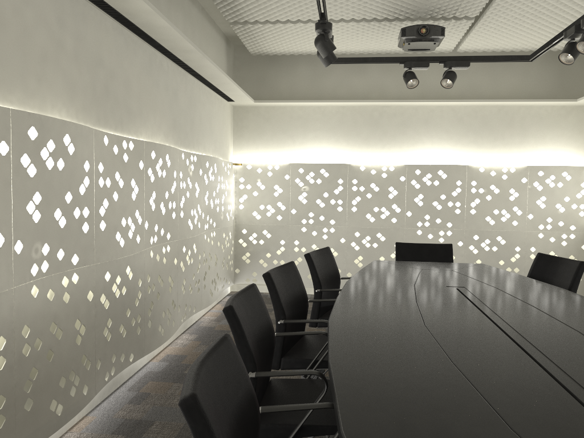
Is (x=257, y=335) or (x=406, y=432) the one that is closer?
(x=406, y=432)

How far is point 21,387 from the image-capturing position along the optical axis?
6.27ft

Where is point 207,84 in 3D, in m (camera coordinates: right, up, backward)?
(-0.72, 1.15, -4.34)

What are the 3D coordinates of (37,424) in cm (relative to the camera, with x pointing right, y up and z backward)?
(-101, -81, -200)

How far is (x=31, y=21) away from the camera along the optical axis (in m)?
2.02

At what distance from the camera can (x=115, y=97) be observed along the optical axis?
275 centimetres

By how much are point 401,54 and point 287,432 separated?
4484 millimetres

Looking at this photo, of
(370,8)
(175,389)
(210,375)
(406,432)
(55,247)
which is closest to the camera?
(406,432)

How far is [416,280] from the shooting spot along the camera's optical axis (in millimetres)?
2734

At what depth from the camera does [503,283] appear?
2.69 metres

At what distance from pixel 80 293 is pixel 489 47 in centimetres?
418

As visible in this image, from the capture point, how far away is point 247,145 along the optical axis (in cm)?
548

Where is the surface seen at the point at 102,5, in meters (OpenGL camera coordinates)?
(-0.94, 1.05, -2.50)

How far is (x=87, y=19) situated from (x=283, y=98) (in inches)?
123

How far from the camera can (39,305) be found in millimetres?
2032

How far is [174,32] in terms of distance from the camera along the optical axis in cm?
289

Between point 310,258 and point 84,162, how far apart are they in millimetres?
1362

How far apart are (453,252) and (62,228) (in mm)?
3991

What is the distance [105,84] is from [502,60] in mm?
2657

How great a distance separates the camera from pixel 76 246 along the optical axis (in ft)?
7.53

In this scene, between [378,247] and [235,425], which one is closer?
[235,425]

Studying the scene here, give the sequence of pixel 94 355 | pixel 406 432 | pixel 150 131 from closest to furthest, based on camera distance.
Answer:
1. pixel 406 432
2. pixel 94 355
3. pixel 150 131

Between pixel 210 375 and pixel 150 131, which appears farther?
pixel 150 131
